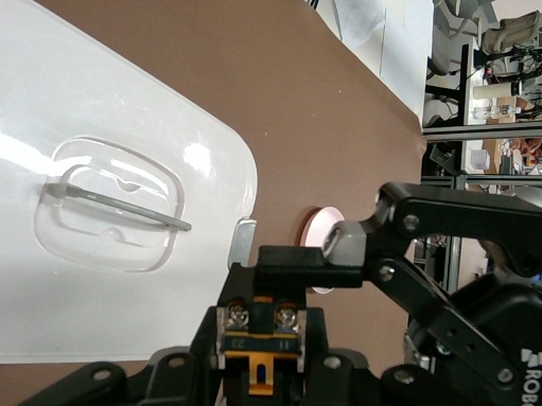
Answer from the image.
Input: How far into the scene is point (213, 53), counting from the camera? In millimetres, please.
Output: 608
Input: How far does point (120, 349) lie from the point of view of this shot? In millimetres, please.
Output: 342
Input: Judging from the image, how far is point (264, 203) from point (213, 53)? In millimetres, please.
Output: 259
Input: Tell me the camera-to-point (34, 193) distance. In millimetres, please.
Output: 285
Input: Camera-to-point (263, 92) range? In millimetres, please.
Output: 701
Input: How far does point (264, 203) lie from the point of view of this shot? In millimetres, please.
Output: 719
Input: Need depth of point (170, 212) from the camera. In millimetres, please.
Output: 377
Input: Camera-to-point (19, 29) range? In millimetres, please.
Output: 270
